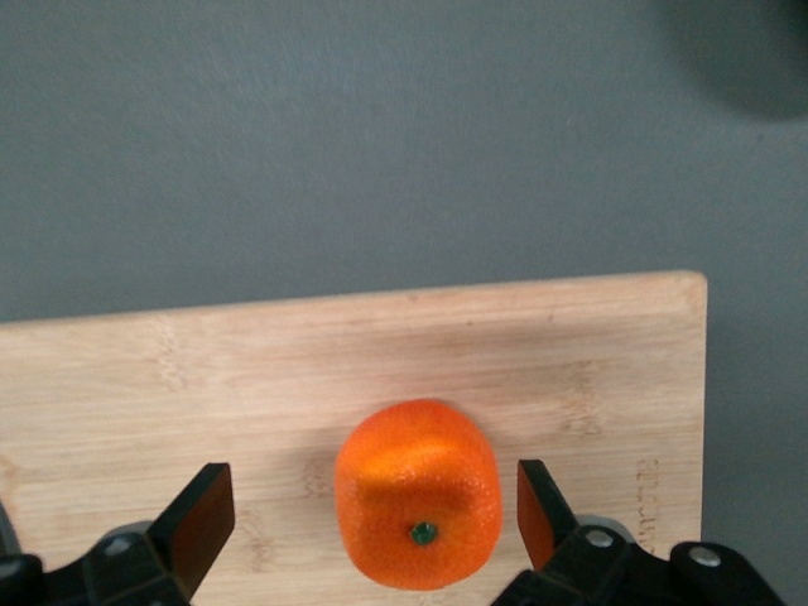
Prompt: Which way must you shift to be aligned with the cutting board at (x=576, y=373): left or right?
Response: Right.

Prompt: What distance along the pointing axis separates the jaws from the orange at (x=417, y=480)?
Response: 0.4 in.

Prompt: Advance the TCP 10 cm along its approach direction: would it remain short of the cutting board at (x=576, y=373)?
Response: Nope.

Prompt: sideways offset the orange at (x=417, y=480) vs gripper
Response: Right by 0.5 in.

